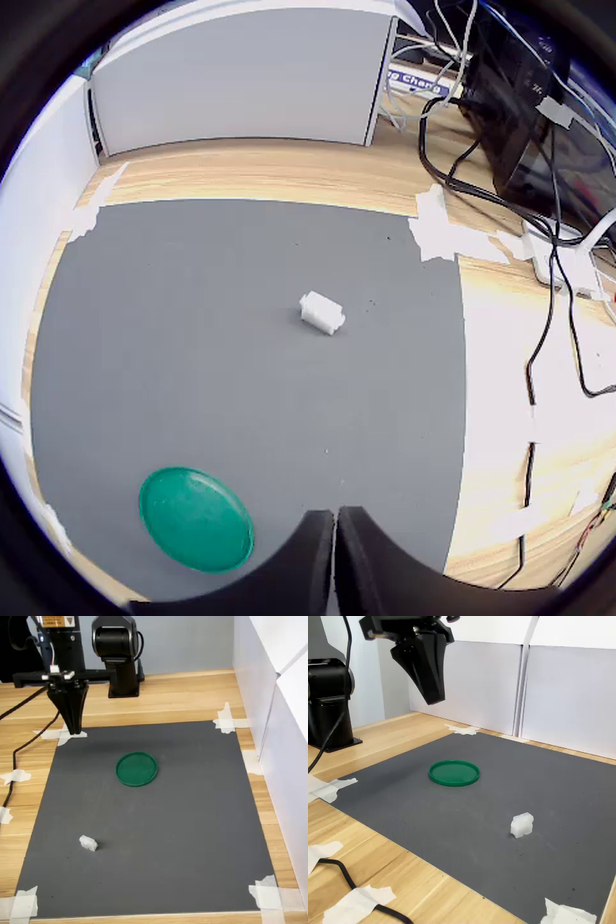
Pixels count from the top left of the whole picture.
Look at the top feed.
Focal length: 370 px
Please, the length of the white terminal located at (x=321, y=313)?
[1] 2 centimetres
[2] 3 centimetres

2

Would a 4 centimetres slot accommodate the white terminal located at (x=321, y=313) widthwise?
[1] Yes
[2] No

1

